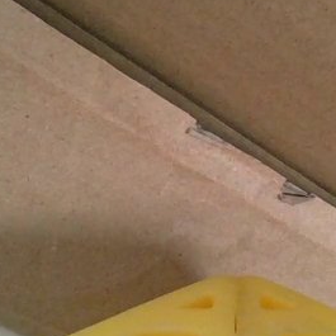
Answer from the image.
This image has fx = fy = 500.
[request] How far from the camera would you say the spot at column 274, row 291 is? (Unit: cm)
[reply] 8.3
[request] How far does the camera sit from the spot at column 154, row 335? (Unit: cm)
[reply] 7.3
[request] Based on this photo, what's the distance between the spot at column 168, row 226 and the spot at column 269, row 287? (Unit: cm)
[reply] 2.4
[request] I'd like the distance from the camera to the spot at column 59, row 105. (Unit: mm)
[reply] 96
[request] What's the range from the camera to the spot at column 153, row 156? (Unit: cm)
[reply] 9.9
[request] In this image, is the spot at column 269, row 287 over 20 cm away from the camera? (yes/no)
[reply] No.
